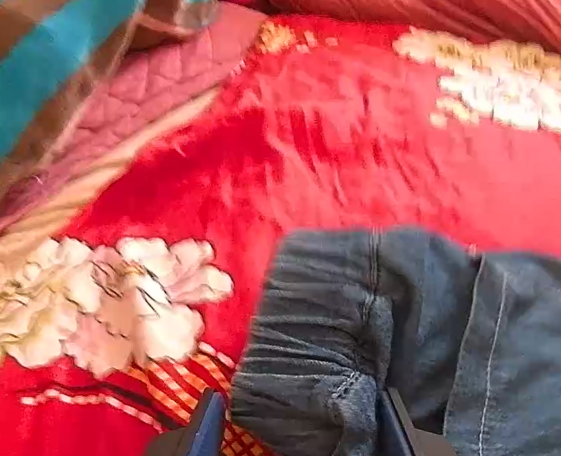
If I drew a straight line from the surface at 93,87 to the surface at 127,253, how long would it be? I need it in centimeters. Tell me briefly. Looks like 18.3 centimeters.
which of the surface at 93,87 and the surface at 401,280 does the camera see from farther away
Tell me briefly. That would be the surface at 93,87.
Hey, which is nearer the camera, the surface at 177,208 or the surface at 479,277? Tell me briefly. the surface at 479,277
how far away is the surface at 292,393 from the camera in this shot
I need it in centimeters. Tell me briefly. I'd say 10.6 centimeters.
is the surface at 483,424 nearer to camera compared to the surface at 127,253 Yes.
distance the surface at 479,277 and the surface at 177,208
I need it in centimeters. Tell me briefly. Somewhere around 18.8 centimeters.
